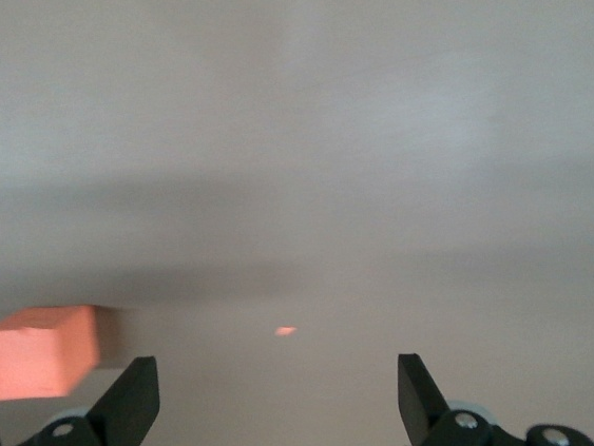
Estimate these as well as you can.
(1) Please compare point (x=438, y=411) and point (x=456, y=168) and say which is nearer to the camera.
A. point (x=456, y=168)
B. point (x=438, y=411)
Solution: B.
(2) Please compare point (x=446, y=19) and point (x=314, y=401) and say which is nearer to the camera.
A. point (x=314, y=401)
B. point (x=446, y=19)
Solution: B.
(3) I'd like the distance from the camera to the tiny orange crumb at (x=287, y=330).
A. 20 centimetres
B. 41 centimetres
C. 10 centimetres
Solution: B.
(4) How far is point (x=415, y=52) from me, looking through this camera?
A. 19 centimetres
B. 37 centimetres
Solution: B.
(5) Give me the range from the camera to point (x=173, y=156).
A. 19 centimetres
B. 38 centimetres
C. 76 centimetres
Solution: B.
(6) Not the pixel distance, the real one: how far is point (x=314, y=401) from point (x=415, y=52)?
A. 68 centimetres
B. 36 centimetres
C. 19 centimetres
D. 10 centimetres
Solution: B.
